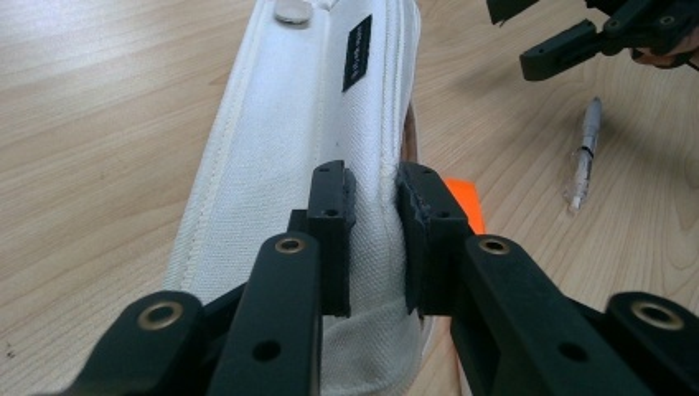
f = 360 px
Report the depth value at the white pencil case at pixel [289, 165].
0.188 m.
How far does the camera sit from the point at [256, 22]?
0.245 m.
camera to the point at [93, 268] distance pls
0.151 m.
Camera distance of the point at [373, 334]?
0.097 m.
